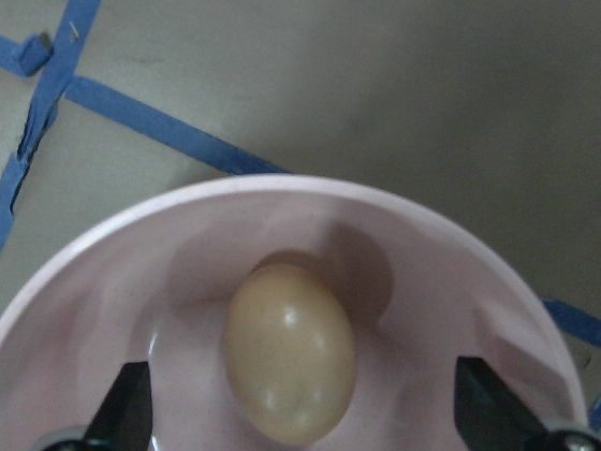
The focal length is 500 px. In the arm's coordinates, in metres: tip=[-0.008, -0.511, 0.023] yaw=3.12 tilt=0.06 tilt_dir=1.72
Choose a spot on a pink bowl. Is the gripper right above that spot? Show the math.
Pink bowl: pixel (140, 289)
Going straight down, the gripper lands at: (298, 373)
Gap right in the picture ≈ -0.052 m
Gap up in the picture ≈ 0.027 m
Picture right, in the arm's axes = (cos(yaw), sin(yaw)) = (cos(3.12), sin(3.12)) = (-1.000, 0.022)
Picture up, in the arm's axes = (-sin(yaw), cos(yaw)) = (-0.022, -1.000)
Move = gap right × picture right + gap up × picture up = -0.052 × (-1.000, 0.022) + 0.027 × (-0.022, -1.000) = (0.051, -0.028) m
Goal = tip + move = (-0.008, -0.511) + (0.051, -0.028) = (0.043, -0.539) m
Length of the move = √(0.051² + (-0.028)²) = 0.058 m
Lined up (within 0.02 m)? 0.058 ≥ 0.02, so no
